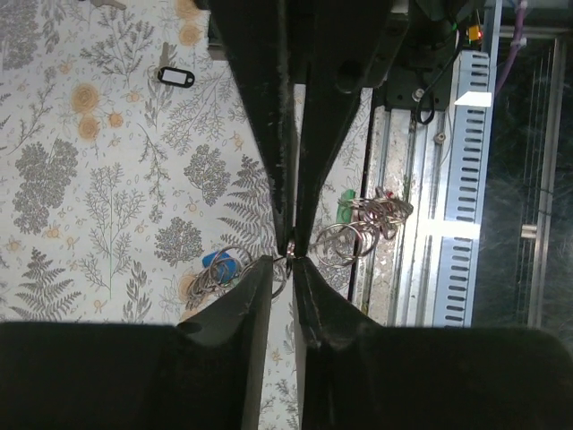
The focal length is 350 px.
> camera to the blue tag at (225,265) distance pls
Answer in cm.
Approximately 41.4 cm.
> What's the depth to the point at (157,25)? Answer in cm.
Approximately 44.7 cm.
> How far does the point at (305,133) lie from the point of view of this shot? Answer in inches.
I'd estimate 4.4 in.
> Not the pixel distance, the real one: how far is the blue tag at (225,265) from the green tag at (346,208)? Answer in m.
Roughly 0.158 m in a straight line.
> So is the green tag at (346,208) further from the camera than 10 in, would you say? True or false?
True
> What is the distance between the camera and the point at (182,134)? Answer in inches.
The point at (182,134) sits about 17.0 in away.
